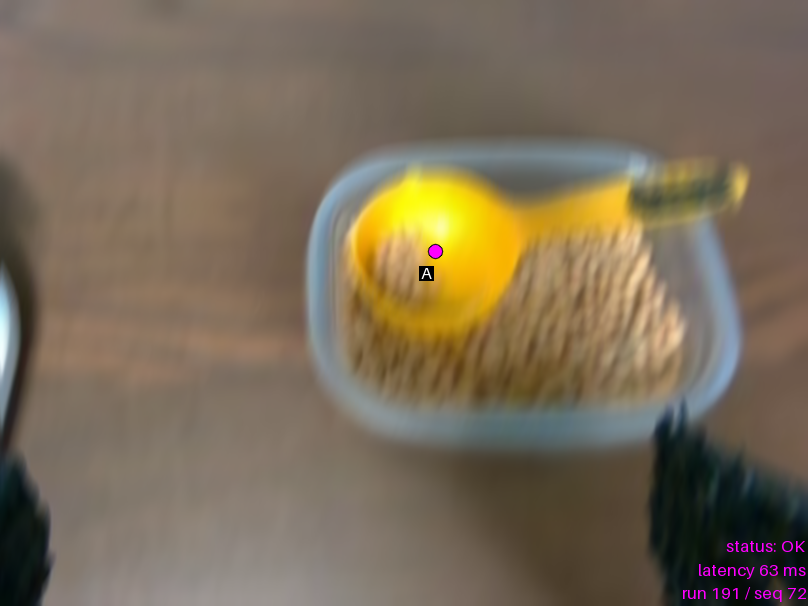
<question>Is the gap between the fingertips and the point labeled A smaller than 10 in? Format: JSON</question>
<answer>{"value": true}</answer>
